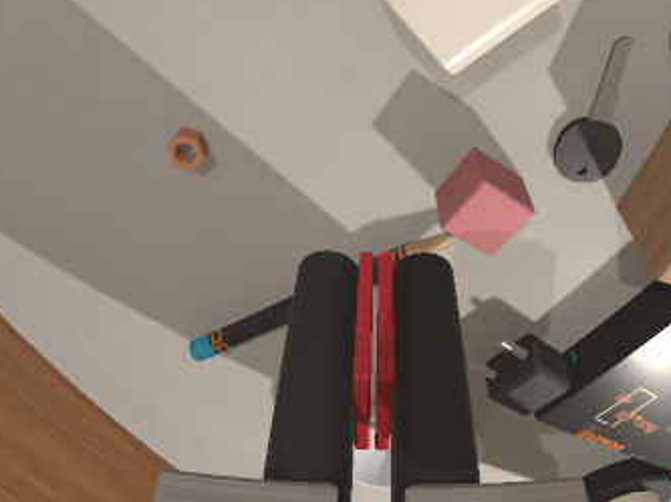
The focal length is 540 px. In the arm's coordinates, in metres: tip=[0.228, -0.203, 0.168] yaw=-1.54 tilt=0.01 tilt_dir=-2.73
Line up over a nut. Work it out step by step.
Nut: at (182, 154)
Going straight down, the gripper lands at: (377, 92)
Gap right in the image ≈ -0.070 m
Gap up in the image ≈ -0.023 m
Image right, in the arm's axes = (cos(yaw), sin(yaw)) = (cos(-1.54), sin(-1.54)) = (0.031, -1.000)
Image up, in the arm's axes = (-sin(yaw), cos(yaw)) = (1.000, 0.031)
Move = gap right × image right + gap up × image up = -0.070 × (0.031, -1.000) + (-0.023) × (1.000, 0.031) = (-0.025, 0.069) m
New position = tip + move = (0.228, -0.203) + (-0.025, 0.069) = (0.203, -0.134) m
Length of the move = √((-0.025)² + 0.069²) = 0.073 m
Lined up before the move (within 0.02 m)? 0.073 ≥ 0.02, so no
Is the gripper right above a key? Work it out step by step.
Key: at (595, 130)
Going straight down, the gripper lands at: (377, 92)
Gap right in the image ≈ 0.076 m
Gap up in the image ≈ -0.009 m
Image right, in the arm's axes = (cos(yaw), sin(yaw)) = (cos(-1.54), sin(-1.54)) = (0.031, -1.000)
Image up, in the arm's axes = (-sin(yaw), cos(yaw)) = (1.000, 0.031)
Move = gap right × image right + gap up × image up = 0.076 × (0.031, -1.000) + (-0.009) × (1.000, 0.031) = (-0.007, -0.076) m
New position = tip + move = (0.228, -0.203) + (-0.007, -0.076) = (0.221, -0.279) m
Length of the move = √((-0.007)² + (-0.076)²) = 0.076 m
Lined up (within 0.02 m)? 0.076 ≥ 0.02, so no
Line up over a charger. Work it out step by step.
Charger: at (524, 373)
Going straight down, the gripper lands at: (377, 92)
Gap right in the image ≈ 0.067 m
Gap up in the image ≈ -0.119 m
Image right, in the arm's axes = (cos(yaw), sin(yaw)) = (cos(-1.54), sin(-1.54)) = (0.031, -1.000)
Image up, in the arm's axes = (-sin(yaw), cos(yaw)) = (1.000, 0.031)
Move = gap right × image right + gap up × image up = 0.067 × (0.031, -1.000) + (-0.119) × (1.000, 0.031) = (-0.117, -0.071) m
New position = tip + move = (0.228, -0.203) + (-0.117, -0.071) = (0.111, -0.274) m
Length of the move = √((-0.117)² + (-0.071)²) = 0.137 m
Lined up before the move (within 0.02 m)? 0.137 ≥ 0.02, so no
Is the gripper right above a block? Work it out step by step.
Block: at (482, 202)
Going straight down, the gripper lands at: (377, 92)
Gap right in the image ≈ 0.034 m
Gap up in the image ≈ -0.027 m
Image right, in the arm's axes = (cos(yaw), sin(yaw)) = (cos(-1.54), sin(-1.54)) = (0.031, -1.000)
Image up, in the arm's axes = (-sin(yaw), cos(yaw)) = (1.000, 0.031)
Move = gap right × image right + gap up × image up = 0.034 × (0.031, -1.000) + (-0.027) × (1.000, 0.031) = (-0.026, -0.035) m
New position = tip + move = (0.228, -0.203) + (-0.026, -0.035) = (0.202, -0.238) m
Length of the move = √((-0.026)² + (-0.035)²) = 0.044 m
Lined up (within 0.02 m)? 0.044 ≥ 0.02, so no
